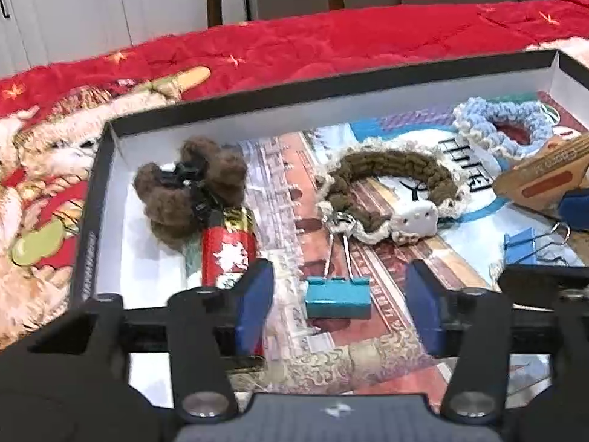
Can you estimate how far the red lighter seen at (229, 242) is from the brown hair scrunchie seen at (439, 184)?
about 10.7 centimetres
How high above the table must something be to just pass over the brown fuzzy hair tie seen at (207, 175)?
about 3.5 centimetres
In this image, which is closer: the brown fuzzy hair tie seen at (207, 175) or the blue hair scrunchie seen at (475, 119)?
the brown fuzzy hair tie
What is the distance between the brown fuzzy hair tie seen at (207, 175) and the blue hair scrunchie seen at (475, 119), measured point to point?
about 15.2 centimetres
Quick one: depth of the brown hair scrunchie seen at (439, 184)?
about 22.5 centimetres
